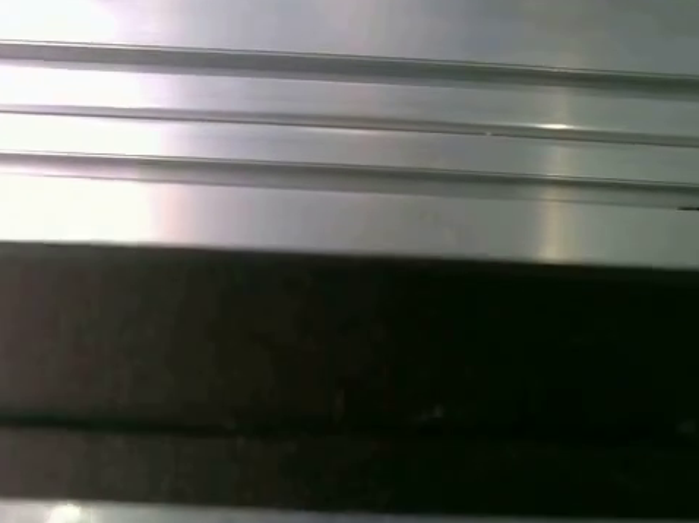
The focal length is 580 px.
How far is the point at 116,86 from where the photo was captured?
0.674ft

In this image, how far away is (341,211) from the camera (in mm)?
205

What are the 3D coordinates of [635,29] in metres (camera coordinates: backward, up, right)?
(-0.210, 0.082, 0.101)

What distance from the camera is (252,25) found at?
20.9 centimetres

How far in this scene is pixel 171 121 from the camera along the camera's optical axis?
8.16 inches

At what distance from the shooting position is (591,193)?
0.206 metres

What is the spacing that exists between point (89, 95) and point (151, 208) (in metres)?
0.045

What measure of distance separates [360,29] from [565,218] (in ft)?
0.320

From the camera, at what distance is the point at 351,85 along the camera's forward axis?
0.679 feet

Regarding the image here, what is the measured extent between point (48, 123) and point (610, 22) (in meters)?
0.201

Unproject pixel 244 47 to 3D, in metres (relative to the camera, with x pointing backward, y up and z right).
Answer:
(-0.208, 0.075, -0.037)

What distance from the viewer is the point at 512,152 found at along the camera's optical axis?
0.683ft

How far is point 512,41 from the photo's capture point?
209 mm

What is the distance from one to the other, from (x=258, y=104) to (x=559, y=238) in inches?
4.51

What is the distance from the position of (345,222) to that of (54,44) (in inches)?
4.73

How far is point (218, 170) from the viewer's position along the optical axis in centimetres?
20.6

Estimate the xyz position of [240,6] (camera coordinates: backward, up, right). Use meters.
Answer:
(-0.210, 0.090, -0.038)

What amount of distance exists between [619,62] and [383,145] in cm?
8.8
